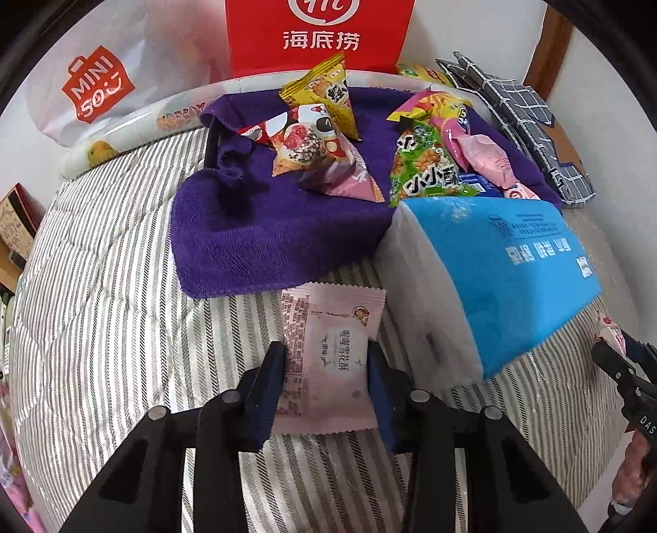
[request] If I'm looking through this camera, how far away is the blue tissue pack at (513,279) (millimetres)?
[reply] 88 mm
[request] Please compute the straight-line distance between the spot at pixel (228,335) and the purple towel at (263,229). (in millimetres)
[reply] 61 mm
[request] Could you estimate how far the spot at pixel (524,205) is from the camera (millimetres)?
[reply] 116 mm
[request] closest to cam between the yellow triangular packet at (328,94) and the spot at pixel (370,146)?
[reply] the yellow triangular packet at (328,94)
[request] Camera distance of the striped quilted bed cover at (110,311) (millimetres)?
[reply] 127 mm
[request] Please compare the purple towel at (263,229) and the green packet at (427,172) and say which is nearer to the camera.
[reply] the purple towel
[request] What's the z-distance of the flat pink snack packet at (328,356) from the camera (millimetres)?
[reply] 110 mm
